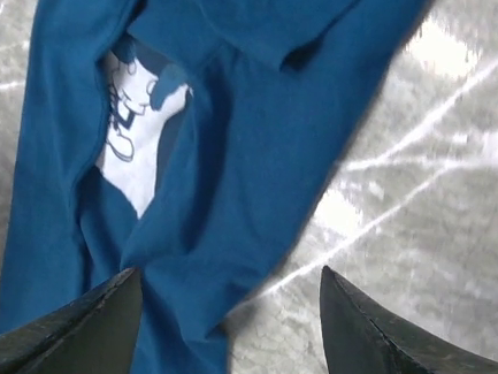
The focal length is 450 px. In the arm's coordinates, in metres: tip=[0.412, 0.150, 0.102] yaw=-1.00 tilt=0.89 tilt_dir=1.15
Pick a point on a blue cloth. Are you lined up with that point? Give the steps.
Blue cloth: at (283, 38)
Going straight down, the gripper lands at: (336, 236)
Offset right in the picture ≈ -0.022 m
Offset up in the picture ≈ 0.091 m
Picture right, in the arm's axes = (cos(yaw), sin(yaw)) = (cos(-1.00), sin(-1.00)) = (0.540, -0.841)
Picture up, in the arm's axes = (-sin(yaw), cos(yaw)) = (0.841, 0.540)
Move = offset right × picture right + offset up × picture up = -0.022 × (0.540, -0.841) + 0.091 × (0.841, 0.540) = (0.065, 0.068) m
Target = tip + move = (0.412, 0.150) + (0.065, 0.068) = (0.477, 0.218) m
Length of the move = √(0.065² + 0.068²) = 0.094 m
Lined up (within 0.02 m)? 0.094 ≥ 0.02, so no
